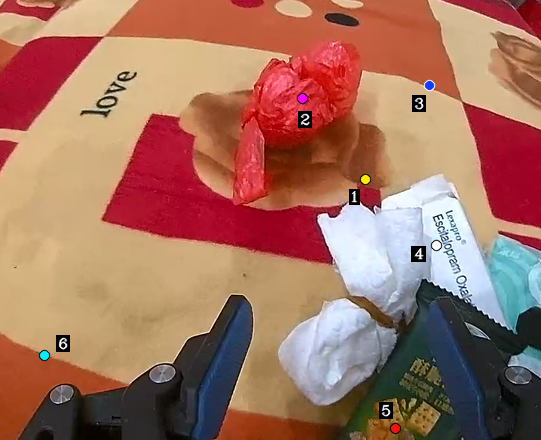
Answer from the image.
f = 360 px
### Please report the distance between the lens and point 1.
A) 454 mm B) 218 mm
B)

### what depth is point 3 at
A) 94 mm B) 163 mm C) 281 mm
C)

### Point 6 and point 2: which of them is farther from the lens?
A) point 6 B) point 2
B)

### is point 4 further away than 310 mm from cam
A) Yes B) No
B)

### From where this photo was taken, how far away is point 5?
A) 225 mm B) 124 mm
B)

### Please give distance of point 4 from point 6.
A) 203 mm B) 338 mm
A)

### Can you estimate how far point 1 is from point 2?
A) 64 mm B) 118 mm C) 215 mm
A)

